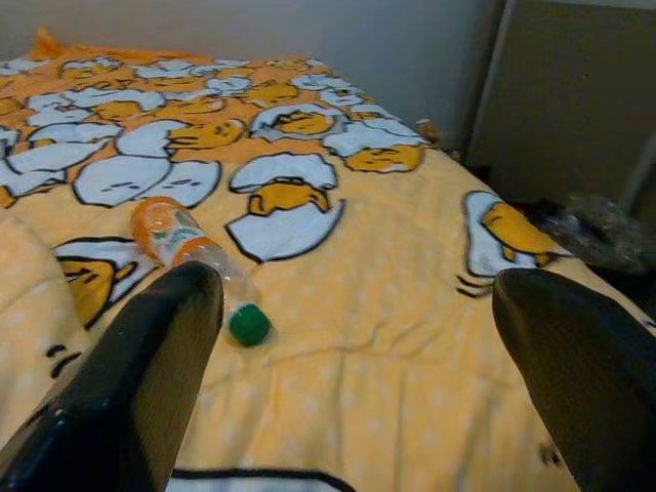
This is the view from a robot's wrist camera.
Depth-wise, which is further back, the spot at [299, 449] or the spot at [559, 427]?
The spot at [299, 449] is further.

Report the depth value at the spot at [126, 260]. I need it in mm.
379 millimetres.

In terms of distance to the camera, which is greater: the spot at [399, 477] or the spot at [370, 218]?
It would be the spot at [370, 218].

Is the spot at [434, 377] less than 200 millimetres from the camera? Answer yes or no.
No.

So how far away from us is the spot at [508, 413] in this picture (mm)?
Estimated at 302 millimetres.

How far would I have to move to get from the spot at [559, 427] to the spot at [126, 260] in a straight line (mm)?
approx 376 millimetres

How much distance lies between the spot at [370, 218] and the spot at [508, 413], point to point (mm)?
I'd say 234 millimetres.

